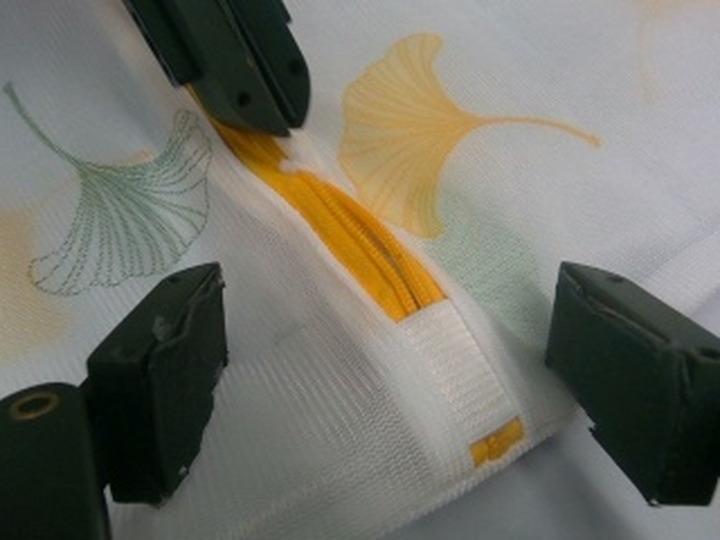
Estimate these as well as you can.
Prompt: Where along the depth axis is pixel (140, 356), counting from the camera? Tell me briefly.
Response: The depth of pixel (140, 356) is 6 cm.

Prompt: Where along the depth axis is pixel (97, 86), counting from the camera? Tell me briefly.
Response: The depth of pixel (97, 86) is 11 cm.

Prompt: Where along the depth axis is pixel (28, 379), counting from the camera? Tell me briefly.
Response: The depth of pixel (28, 379) is 9 cm.

Prompt: Where along the depth axis is pixel (694, 307), counting from the camera? Tell me briefly.
Response: The depth of pixel (694, 307) is 9 cm.

Prompt: Where along the depth axis is pixel (25, 55), counting from the camera? Tell me briefly.
Response: The depth of pixel (25, 55) is 12 cm.

Prompt: Where along the depth axis is pixel (244, 401), counting from the camera? Tell me briefly.
Response: The depth of pixel (244, 401) is 8 cm.

Prompt: i need the depth for pixel (406, 48)
Answer in a sentence.
Response: As far as I can tell, pixel (406, 48) is 13 cm from the camera.

